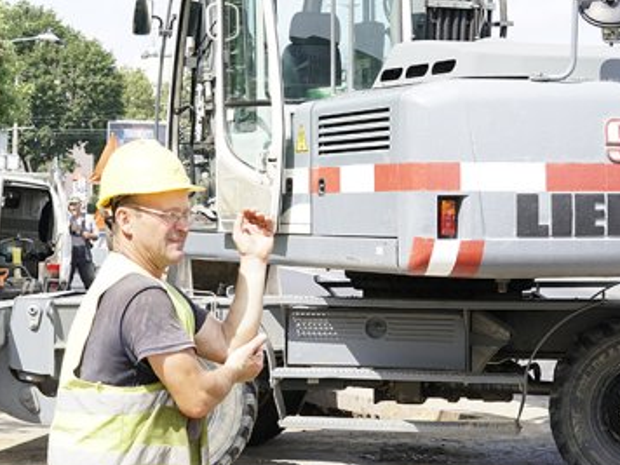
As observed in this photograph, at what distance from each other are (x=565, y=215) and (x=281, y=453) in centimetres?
343

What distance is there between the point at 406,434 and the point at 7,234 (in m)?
12.4

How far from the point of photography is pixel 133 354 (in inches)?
160

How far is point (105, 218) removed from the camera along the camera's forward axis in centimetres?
433

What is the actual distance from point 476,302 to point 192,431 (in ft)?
19.4

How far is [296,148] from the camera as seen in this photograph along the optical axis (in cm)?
1000

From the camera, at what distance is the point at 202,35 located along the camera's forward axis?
11.1 m

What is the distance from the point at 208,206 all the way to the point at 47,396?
1.65 m

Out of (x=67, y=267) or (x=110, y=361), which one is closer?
(x=110, y=361)

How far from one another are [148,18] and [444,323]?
295cm

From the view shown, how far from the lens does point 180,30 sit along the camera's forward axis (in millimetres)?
11195

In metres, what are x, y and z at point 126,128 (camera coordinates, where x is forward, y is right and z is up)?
(39.50, -4.28, 2.44)

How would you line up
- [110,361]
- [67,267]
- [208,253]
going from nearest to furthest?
[110,361], [208,253], [67,267]

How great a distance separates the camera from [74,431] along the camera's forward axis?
413 cm

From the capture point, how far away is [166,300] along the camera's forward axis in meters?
4.07

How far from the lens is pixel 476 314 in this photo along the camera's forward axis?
1006 centimetres

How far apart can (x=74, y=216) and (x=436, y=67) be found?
19.6 m

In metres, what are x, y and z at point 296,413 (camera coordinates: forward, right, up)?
(11.04, -0.09, -1.17)

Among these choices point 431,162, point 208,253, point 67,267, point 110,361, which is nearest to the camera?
point 110,361

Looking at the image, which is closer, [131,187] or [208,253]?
[131,187]

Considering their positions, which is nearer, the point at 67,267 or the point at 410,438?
the point at 410,438

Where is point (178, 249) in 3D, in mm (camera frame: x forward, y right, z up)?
(4230, -327, -43)

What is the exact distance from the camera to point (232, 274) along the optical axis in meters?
11.0
